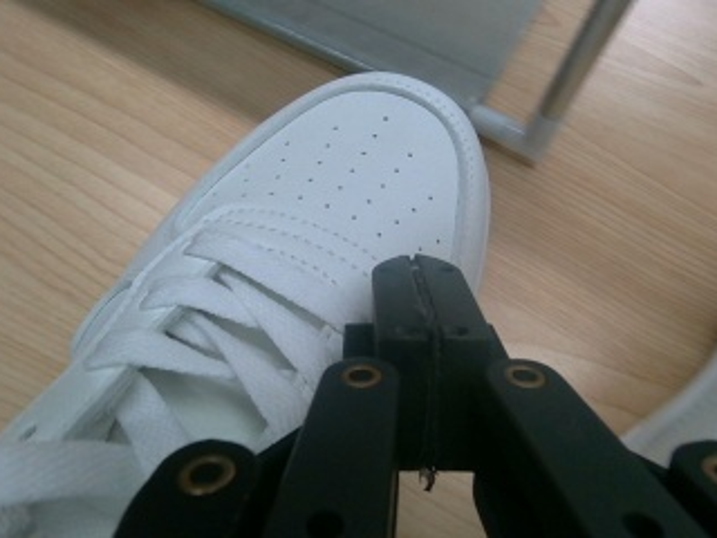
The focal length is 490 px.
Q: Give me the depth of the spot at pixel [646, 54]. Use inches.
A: 9.0in
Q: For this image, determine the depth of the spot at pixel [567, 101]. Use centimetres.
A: 17.3cm
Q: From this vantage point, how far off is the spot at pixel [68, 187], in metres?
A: 0.202m
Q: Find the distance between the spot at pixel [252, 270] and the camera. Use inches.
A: 5.1in
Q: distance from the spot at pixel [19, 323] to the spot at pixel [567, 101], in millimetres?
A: 216mm
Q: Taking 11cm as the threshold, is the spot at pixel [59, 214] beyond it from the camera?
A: yes
